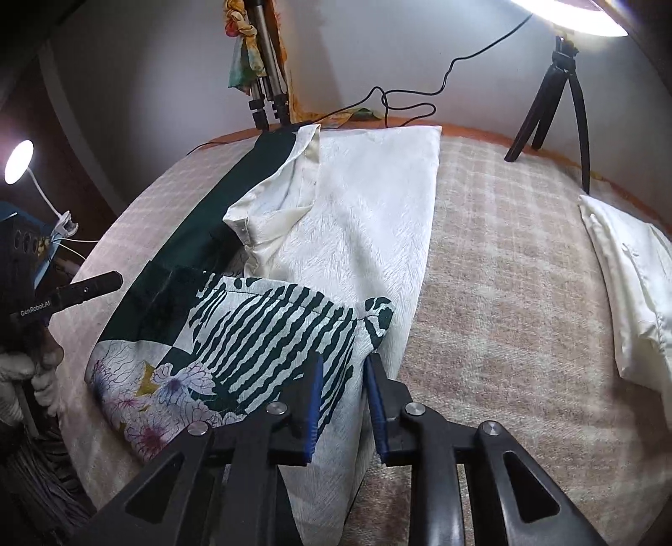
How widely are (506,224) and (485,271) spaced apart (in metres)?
0.061

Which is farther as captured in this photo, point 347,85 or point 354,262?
point 347,85

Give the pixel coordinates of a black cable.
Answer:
[399,108]

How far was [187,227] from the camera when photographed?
20.9 cm

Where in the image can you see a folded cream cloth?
(629, 285)

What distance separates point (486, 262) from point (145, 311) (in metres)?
0.256

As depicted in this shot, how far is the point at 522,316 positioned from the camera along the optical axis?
13.5 cm

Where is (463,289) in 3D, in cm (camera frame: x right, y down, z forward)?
(8.1, 0.0, 15.5)

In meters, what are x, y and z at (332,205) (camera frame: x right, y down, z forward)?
(-0.006, -0.073, 0.215)

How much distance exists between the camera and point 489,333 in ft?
0.442

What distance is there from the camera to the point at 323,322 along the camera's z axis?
135 mm

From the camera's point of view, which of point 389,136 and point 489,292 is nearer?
point 489,292

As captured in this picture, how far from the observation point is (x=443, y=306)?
152 millimetres

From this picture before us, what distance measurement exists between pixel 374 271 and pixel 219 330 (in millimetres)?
106

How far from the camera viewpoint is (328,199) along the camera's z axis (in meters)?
0.221

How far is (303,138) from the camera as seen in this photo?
0.836 ft

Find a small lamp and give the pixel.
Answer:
(18, 161)

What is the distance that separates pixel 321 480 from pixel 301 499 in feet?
0.055

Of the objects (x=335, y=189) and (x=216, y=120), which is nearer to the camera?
(x=335, y=189)

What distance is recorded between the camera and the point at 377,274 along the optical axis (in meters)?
0.164
